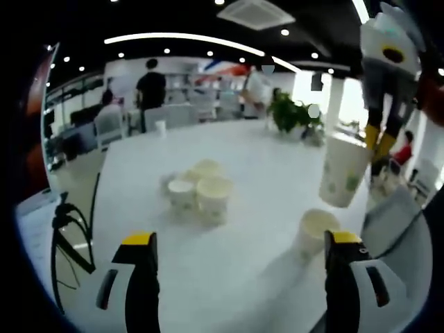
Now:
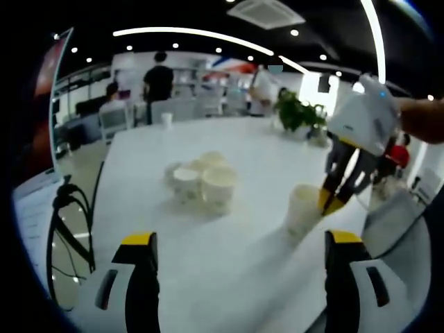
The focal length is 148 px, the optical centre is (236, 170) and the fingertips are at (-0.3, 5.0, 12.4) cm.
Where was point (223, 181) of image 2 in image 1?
[218, 192]
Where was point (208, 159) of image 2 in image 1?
[202, 168]
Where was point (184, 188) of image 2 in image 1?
[180, 200]
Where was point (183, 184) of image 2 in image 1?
[179, 196]
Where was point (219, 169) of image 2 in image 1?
[213, 179]
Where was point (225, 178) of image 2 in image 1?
[219, 188]
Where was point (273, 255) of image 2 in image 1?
[274, 263]
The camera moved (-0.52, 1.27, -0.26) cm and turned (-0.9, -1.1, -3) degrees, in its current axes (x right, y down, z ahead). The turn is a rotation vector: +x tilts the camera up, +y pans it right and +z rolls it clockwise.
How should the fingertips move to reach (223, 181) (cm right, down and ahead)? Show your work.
Same point in image 1: (218, 192)
Lens distortion: small
Corrected for the turn = (218, 192) rotated by (0.9, 1.1, 3) degrees = (220, 189)
Shift in y = 189 - 181 = 8 px, too small to triangulate
Estimated depth ~ 27.6 cm
Right of the camera = (x - centre x) * depth / focal length = (223 - 236) * 27.6 / 148 = -2.4 cm
Down from the camera = (y - centre y) * depth / focal length = (181 - 170) * 27.6 / 148 = 2.1 cm
Offset = (right, down, depth) - fingertips = (-2.4, 2.1, 27.6) - (-0.3, 5.0, 12.4) = (-2.1, -2.9, 15.2) cm
If I closed now, would that point be between the fingertips? no
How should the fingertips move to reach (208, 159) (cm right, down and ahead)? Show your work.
Same point in image 1: (202, 168)
Lens distortion: small
Corrected for the turn = (202, 168) rotated by (0.9, 1.1, 3) degrees = (205, 164)
Shift in y = 164 - 159 = 5 px, too small to triangulate
Estimated depth ~ 34.6 cm
Right of the camera ~ -6.7 cm
Down from the camera ~ -2.8 cm
Offset = (right, down, depth) - fingertips = (-6.7, -2.8, 34.6) - (-0.3, 5.0, 12.4) = (-6.4, -7.8, 22.2) cm
If I closed now, would that point be between the fingertips? no
